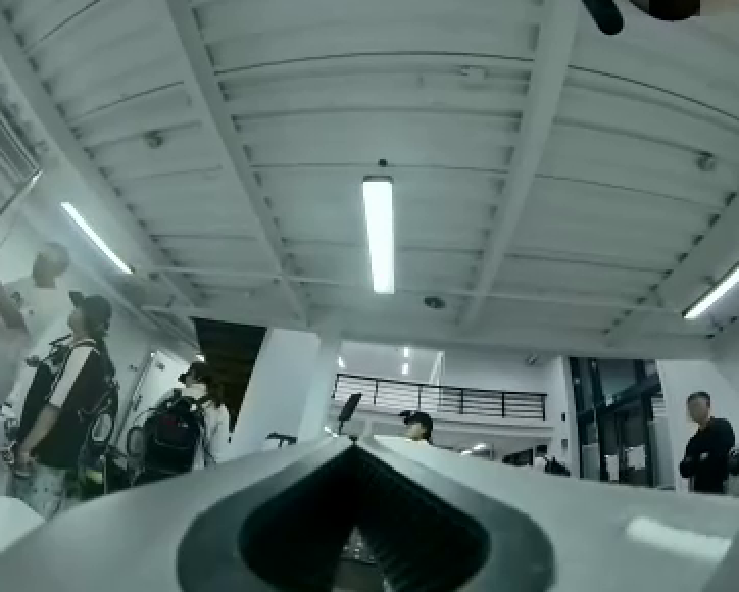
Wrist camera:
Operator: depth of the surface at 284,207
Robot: Approximately 92.9 in.
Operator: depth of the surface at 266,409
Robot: Approximately 138.4 in.
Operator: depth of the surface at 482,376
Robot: Approximately 251.6 in.
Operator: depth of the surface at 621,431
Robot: Approximately 201.9 in.
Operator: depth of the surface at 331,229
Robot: Approximately 98.9 in.
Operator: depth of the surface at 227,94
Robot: Approximately 61.8 in.
